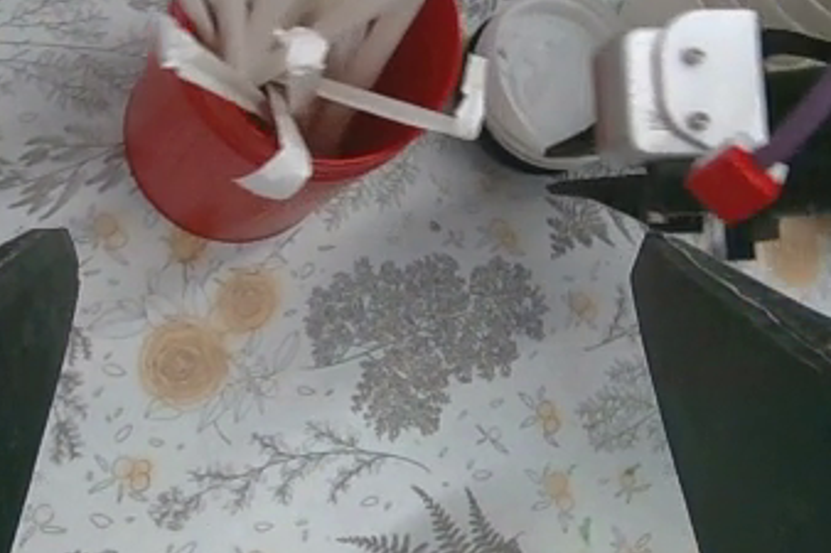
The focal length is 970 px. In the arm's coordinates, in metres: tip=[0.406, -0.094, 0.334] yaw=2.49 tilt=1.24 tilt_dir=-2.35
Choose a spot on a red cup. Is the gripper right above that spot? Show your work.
Red cup: at (190, 143)
Going straight down, the gripper lands at: (114, 400)
Gap right in the picture ≈ 0.008 m
Gap up in the picture ≈ 0.087 m
Picture right, in the arm's axes = (cos(yaw), sin(yaw)) = (cos(2.49), sin(2.49)) = (-0.795, 0.606)
Picture up, in the arm's axes = (-sin(yaw), cos(yaw)) = (-0.606, -0.795)
Move = gap right * picture right + gap up * picture up = 0.008 * (-0.795, 0.606) + 0.087 * (-0.606, -0.795) = (-0.059, -0.064) m
Target = tip + move = (0.406, -0.094) + (-0.059, -0.064) = (0.347, -0.158) m
Distance to move = sqrt((-0.059)^2 + (-0.064)^2) = 0.087 m
Lined up (within 0.02 m)? 0.087 >= 0.02, so no
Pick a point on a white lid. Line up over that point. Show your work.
White lid: at (539, 43)
Going straight down, the gripper lands at: (114, 400)
Gap right in the picture ≈ 0.194 m
Gap up in the picture ≈ 0.183 m
Picture right, in the arm's axes = (cos(yaw), sin(yaw)) = (cos(2.49), sin(2.49)) = (-0.795, 0.606)
Picture up, in the arm's axes = (-sin(yaw), cos(yaw)) = (-0.606, -0.795)
Move = gap right * picture right + gap up * picture up = 0.194 * (-0.795, 0.606) + 0.183 * (-0.606, -0.795) = (-0.265, -0.028) m
Target = tip + move = (0.406, -0.094) + (-0.265, -0.028) = (0.141, -0.122) m
Distance to move = sqrt((-0.265)^2 + (-0.028)^2) = 0.266 m
Already lined up (within 0.02 m)? 0.266 >= 0.02, so no
